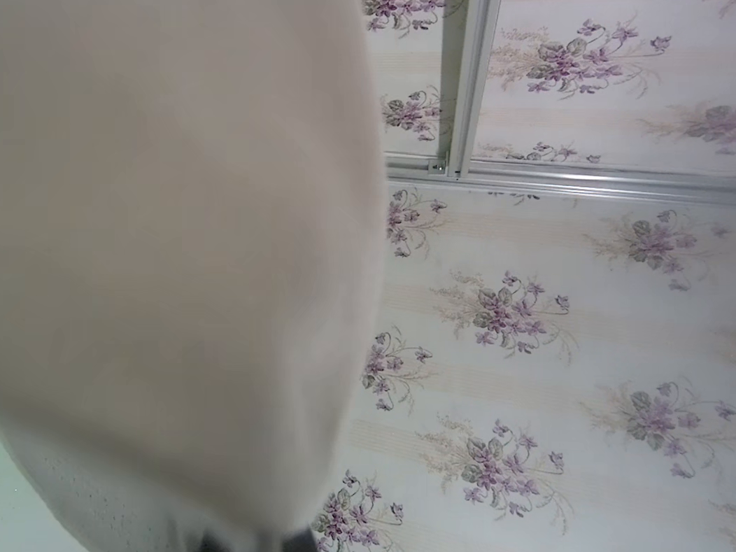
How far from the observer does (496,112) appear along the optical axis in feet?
2.342

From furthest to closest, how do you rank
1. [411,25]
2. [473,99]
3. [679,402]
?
1. [679,402]
2. [473,99]
3. [411,25]

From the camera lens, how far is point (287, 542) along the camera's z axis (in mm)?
77

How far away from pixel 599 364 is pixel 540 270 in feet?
0.480

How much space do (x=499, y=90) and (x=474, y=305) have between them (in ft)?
1.011

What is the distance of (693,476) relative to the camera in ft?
2.434

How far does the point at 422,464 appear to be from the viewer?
2.489ft

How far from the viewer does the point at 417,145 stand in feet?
2.669

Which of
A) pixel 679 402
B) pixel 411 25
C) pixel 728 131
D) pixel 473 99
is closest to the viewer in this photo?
pixel 411 25

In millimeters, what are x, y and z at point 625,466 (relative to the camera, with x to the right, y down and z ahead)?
(332, 236, 750)

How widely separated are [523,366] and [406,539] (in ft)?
0.965

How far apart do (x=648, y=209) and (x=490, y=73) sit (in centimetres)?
34.9

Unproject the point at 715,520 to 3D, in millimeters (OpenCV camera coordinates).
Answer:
(419, 282, 728)

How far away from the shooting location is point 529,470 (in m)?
0.754

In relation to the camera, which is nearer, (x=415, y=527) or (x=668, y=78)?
(x=668, y=78)

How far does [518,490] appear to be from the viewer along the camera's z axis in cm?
74.8

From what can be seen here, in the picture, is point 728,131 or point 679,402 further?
point 679,402

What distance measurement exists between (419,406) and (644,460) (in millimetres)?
290

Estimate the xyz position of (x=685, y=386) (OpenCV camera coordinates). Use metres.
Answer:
(0.416, 0.136, 0.768)

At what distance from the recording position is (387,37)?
600mm

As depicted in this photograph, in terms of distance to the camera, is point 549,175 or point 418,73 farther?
point 549,175

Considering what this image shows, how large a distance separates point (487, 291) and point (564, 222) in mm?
157

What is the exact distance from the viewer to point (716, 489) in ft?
2.417
